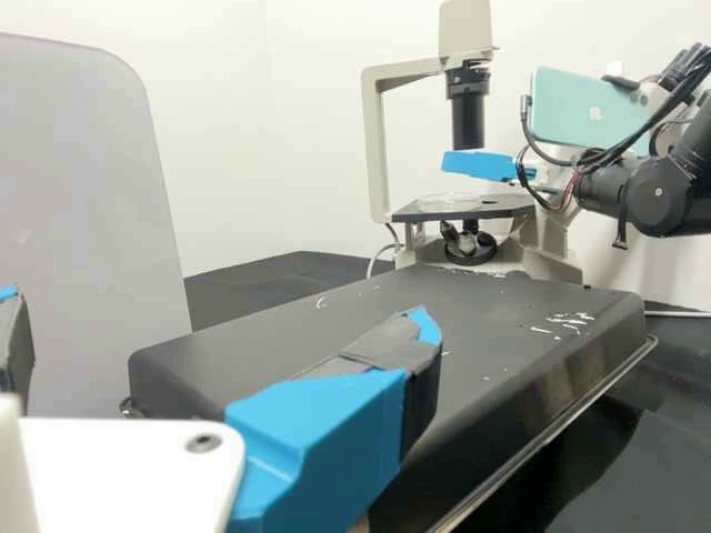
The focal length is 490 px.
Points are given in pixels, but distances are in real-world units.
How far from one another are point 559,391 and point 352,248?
97.6 cm

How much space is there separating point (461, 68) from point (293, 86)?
28.84 inches

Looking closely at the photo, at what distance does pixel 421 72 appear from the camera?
68.8 cm

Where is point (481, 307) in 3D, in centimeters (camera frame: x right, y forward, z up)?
(11.1, 43.0, -3.4)

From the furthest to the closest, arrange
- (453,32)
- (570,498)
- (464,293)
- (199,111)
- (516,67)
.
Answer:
(199,111), (516,67), (453,32), (464,293), (570,498)

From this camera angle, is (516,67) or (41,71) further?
(516,67)

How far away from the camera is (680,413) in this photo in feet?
1.408

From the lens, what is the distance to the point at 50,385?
1.231 feet

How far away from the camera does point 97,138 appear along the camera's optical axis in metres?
0.399

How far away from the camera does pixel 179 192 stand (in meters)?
1.172

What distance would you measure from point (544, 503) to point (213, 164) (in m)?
1.093

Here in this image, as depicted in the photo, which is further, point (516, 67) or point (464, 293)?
point (516, 67)

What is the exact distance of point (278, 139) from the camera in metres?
1.373

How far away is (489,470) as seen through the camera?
278 mm

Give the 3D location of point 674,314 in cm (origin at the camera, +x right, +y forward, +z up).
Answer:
(42.3, 66.3, -6.1)

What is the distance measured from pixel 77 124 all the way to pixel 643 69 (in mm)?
791

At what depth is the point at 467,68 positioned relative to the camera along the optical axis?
2.151 feet

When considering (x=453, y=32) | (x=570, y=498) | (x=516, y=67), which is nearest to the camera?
(x=570, y=498)

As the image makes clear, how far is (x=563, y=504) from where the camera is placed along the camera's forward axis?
0.334 metres

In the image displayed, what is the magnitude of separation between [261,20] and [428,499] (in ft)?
4.371

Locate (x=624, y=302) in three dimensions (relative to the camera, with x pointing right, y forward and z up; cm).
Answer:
(23.0, 42.5, -2.9)

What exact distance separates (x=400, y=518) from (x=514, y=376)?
0.377ft
